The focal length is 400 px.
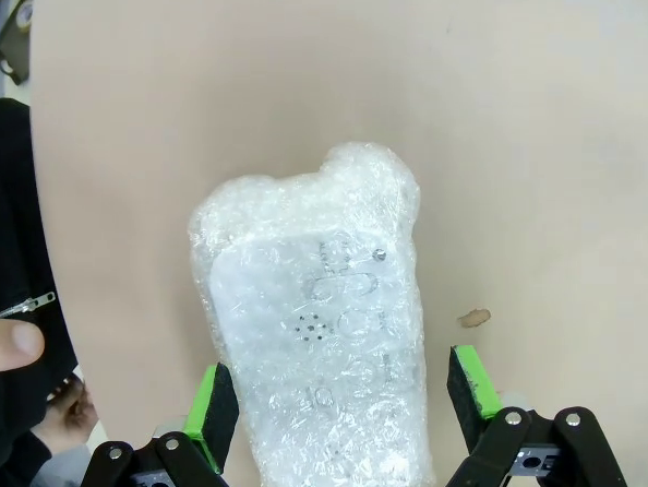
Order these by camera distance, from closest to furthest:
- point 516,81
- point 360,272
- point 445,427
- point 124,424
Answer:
1. point 360,272
2. point 516,81
3. point 445,427
4. point 124,424

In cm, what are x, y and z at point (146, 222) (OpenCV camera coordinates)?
(-8.9, -1.1, 18.4)

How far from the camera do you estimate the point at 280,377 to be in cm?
14.2

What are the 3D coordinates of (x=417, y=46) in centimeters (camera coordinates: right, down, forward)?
(4.0, -8.5, 15.2)

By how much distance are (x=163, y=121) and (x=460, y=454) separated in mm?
254

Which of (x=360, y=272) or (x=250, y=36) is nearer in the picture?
(x=360, y=272)

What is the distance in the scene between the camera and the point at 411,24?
0.490 feet

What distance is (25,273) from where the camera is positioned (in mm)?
230

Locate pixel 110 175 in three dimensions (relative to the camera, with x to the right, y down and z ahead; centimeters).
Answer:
(-10.8, -3.5, 17.8)

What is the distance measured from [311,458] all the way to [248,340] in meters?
0.065

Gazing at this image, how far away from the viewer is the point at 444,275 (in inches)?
7.10

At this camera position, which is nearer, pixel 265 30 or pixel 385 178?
pixel 385 178

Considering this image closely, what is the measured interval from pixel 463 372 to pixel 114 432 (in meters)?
0.247

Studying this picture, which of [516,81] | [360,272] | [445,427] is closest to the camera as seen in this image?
[360,272]

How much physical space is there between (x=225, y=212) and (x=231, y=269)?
0.80 inches

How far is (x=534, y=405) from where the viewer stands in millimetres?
200

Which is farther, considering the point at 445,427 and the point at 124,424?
the point at 124,424

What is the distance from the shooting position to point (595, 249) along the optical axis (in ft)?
0.559

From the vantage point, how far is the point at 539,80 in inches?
5.92

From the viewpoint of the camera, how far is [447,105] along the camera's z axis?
158 mm

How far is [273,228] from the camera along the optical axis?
12.8 cm

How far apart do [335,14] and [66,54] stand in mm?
143

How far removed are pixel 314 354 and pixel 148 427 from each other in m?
0.166
